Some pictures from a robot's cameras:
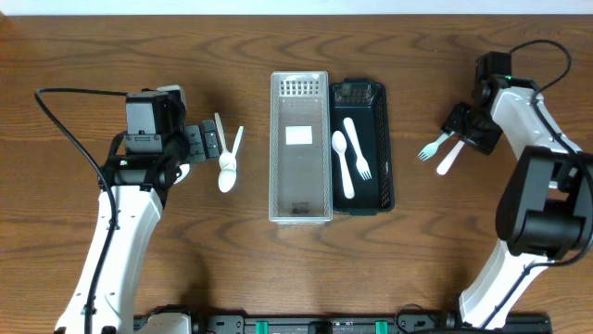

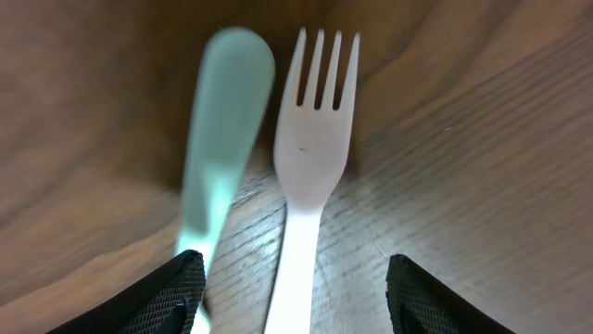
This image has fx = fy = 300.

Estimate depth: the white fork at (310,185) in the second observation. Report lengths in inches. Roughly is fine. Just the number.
4
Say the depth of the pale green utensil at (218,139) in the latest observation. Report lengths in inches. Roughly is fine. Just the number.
4
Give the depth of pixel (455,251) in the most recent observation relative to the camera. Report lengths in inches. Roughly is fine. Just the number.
5
